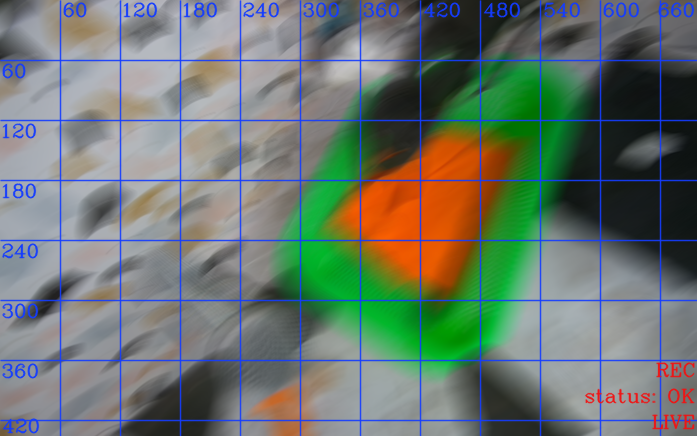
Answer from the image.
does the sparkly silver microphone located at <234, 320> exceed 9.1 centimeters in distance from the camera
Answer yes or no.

Yes.

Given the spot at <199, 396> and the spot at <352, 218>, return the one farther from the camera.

The spot at <352, 218>.

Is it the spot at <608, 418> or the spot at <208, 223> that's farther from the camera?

The spot at <208, 223>.

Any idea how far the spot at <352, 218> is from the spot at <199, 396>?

~30.7 centimeters.

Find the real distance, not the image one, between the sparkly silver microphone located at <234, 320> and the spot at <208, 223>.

~32.7 centimeters.

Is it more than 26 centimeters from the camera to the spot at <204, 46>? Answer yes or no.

Yes.

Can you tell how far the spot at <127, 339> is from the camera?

~36.3 centimeters.

